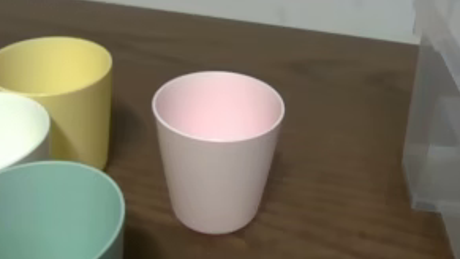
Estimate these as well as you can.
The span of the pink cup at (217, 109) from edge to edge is 6.7 centimeters.
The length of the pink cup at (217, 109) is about 10.1 centimeters.
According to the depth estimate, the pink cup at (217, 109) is 34.2 centimeters from the camera.
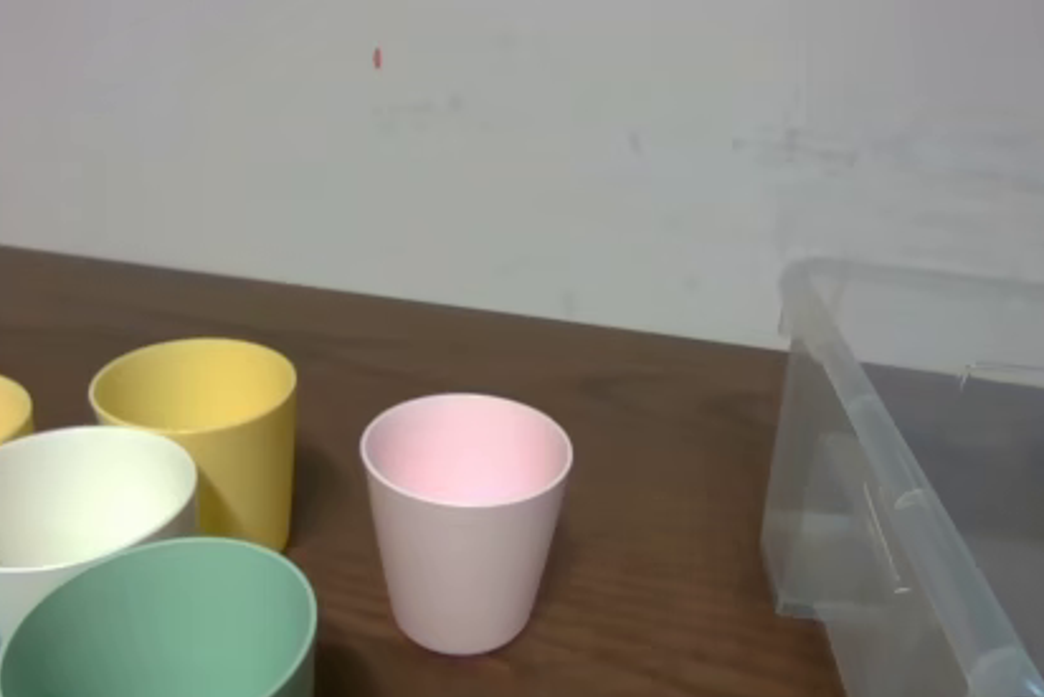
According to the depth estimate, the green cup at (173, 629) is 25.4 centimeters from the camera.
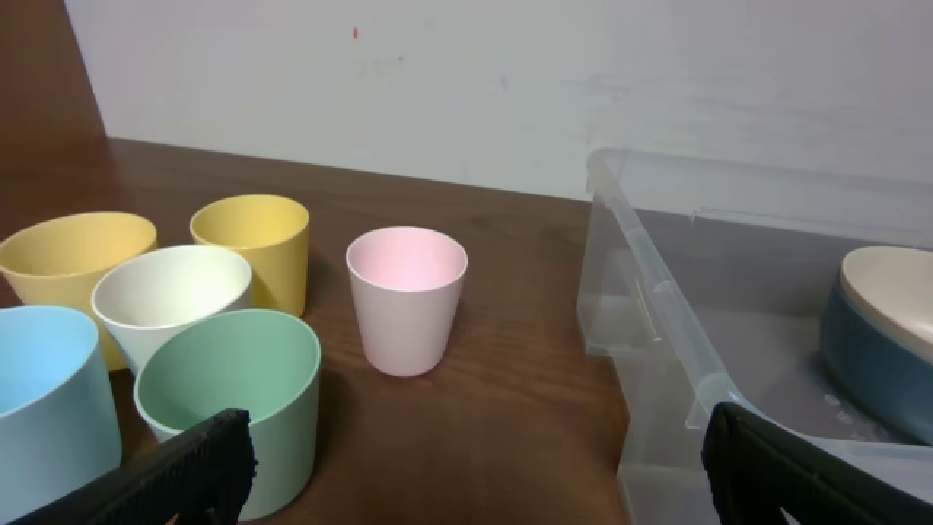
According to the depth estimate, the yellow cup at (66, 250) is 30.5 centimeters from the camera.
